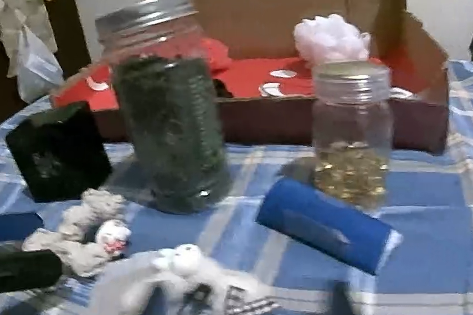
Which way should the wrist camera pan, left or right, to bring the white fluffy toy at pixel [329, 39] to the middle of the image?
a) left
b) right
b
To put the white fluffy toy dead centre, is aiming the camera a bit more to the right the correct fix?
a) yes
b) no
a
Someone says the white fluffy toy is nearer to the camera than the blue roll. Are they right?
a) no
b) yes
a
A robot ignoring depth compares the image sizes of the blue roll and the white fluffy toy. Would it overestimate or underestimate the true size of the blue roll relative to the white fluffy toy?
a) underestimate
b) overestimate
b
